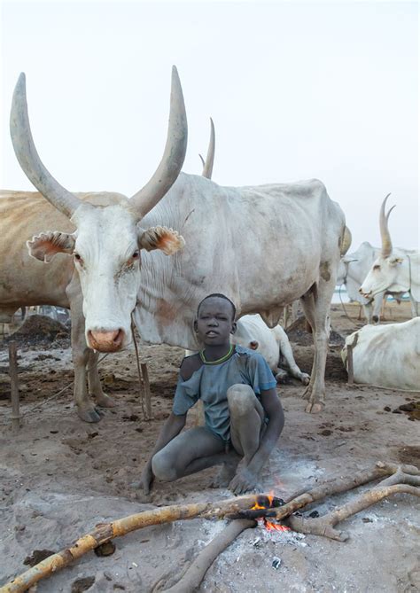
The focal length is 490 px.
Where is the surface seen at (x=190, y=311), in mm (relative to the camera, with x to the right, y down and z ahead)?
(-136, 108, 3537)

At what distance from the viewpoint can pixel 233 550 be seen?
6.95 feet

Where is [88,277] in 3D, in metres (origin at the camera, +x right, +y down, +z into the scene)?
(-0.68, -0.10, 2.76)

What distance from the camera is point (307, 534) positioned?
88.3 inches

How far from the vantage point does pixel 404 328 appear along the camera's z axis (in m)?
5.48

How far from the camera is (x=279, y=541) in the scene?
2186 millimetres

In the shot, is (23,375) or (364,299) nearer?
(23,375)

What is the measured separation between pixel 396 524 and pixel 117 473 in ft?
5.40

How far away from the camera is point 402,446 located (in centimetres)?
353

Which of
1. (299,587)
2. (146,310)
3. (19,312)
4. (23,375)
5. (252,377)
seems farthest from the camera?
(19,312)

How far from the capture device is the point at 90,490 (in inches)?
113

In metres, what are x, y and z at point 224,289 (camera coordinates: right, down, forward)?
(0.10, -0.05, 3.53)

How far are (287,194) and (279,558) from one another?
3.40m

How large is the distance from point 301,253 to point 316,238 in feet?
1.38

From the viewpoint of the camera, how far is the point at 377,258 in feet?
32.6

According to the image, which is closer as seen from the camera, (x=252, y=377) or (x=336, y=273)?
(x=252, y=377)

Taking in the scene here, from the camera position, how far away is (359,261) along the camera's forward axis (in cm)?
1312

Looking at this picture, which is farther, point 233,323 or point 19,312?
point 19,312

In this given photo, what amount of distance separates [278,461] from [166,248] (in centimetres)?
157

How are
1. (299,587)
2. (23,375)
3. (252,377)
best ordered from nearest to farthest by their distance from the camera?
1. (299,587)
2. (252,377)
3. (23,375)

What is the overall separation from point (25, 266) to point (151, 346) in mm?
3872

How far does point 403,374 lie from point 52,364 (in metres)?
4.49

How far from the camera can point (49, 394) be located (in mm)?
5219
